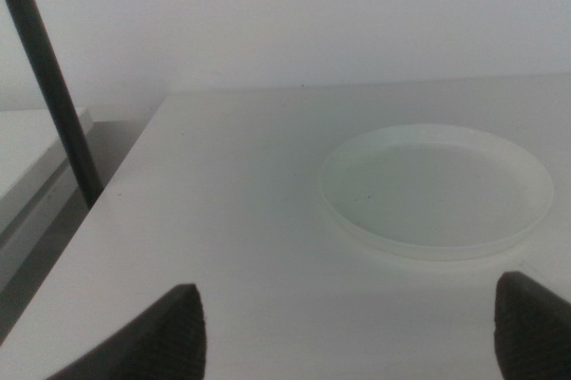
Swinging the camera to the right, is the white bowl seen at (438, 190) lost from view later or earlier than the middle of the current shot?
A. earlier
B. later
B
If you stood in front of the camera facing into its lens, which hand would be on the side of the white bowl seen at (438, 190): right or left?
A. left
B. right
A
